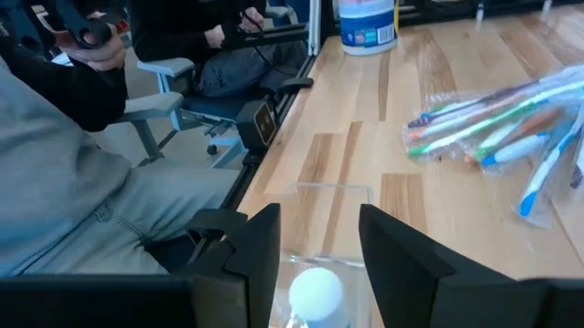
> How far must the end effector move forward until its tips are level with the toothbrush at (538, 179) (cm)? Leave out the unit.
12.7
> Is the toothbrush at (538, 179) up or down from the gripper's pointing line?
down
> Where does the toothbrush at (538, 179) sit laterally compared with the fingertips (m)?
right: 0.192
